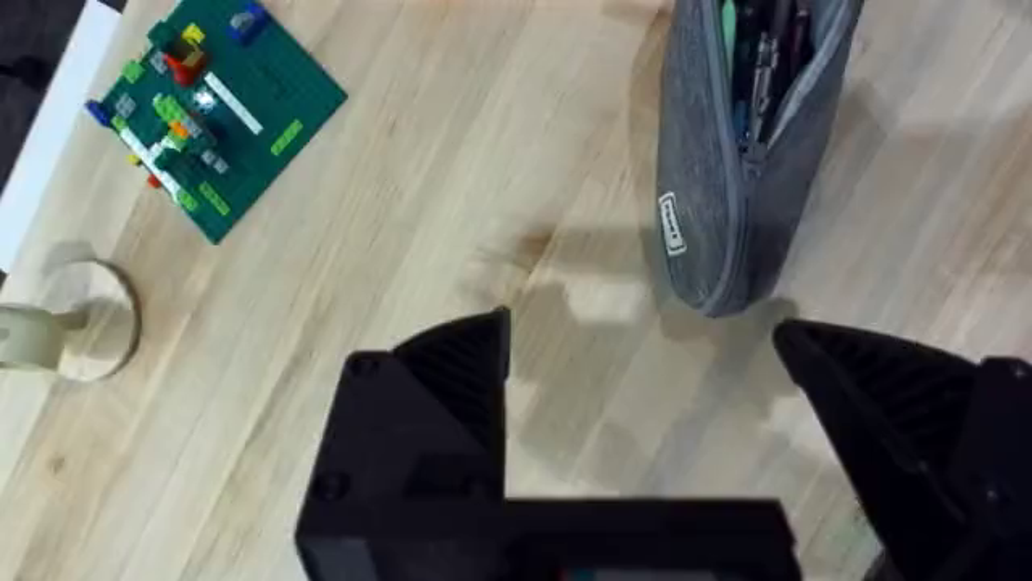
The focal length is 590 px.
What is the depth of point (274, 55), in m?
0.459
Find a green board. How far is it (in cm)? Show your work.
Location: (212, 112)
Endpoints: (149, 172), (286, 31)
Size in the image = sqrt((286 - 149)^2 + (172 - 31)^2) = 197 px
Real size: about 14.9 cm
Distance = focal length * real size / size in the image = 590 * 14.9 / 197 = 44.6 cm
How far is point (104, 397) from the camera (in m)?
0.496
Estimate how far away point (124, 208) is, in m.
0.491
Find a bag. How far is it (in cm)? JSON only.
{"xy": [734, 178], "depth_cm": 30.6}
